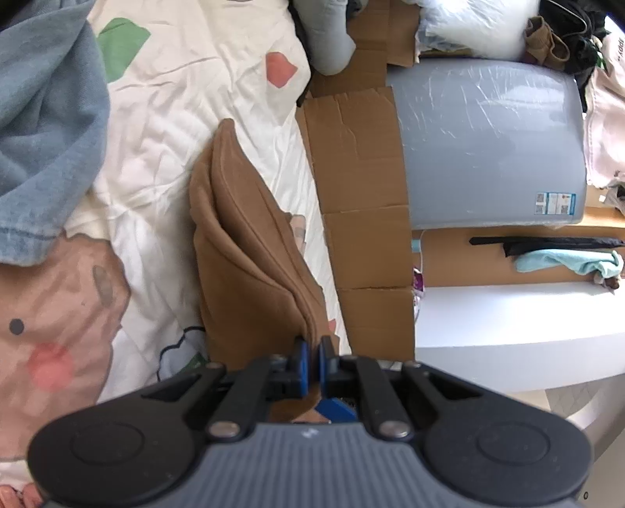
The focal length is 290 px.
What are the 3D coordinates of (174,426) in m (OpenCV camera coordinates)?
(-0.033, 0.037, 0.057)

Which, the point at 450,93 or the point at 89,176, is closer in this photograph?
the point at 89,176

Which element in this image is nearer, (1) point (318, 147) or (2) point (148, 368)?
(2) point (148, 368)

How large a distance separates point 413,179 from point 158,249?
0.606 m

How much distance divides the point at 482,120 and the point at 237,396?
0.735 metres

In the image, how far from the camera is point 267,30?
292 millimetres

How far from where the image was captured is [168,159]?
0.760ft

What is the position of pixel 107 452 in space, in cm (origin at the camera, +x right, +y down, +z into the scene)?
(-4.6, 4.0, 4.3)

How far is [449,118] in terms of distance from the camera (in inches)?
21.70

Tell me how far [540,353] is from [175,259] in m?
1.013

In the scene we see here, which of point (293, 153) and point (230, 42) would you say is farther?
point (293, 153)

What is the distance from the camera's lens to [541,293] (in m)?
0.819

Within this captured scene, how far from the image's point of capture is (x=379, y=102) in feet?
1.852

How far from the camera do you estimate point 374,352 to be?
80.4 cm

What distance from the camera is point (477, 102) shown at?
20.07 inches

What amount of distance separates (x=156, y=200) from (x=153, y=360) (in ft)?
0.455

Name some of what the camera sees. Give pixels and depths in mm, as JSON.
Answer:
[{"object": "cream bedsheet", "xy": [188, 98], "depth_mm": 242}]

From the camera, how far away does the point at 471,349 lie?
76.2 cm
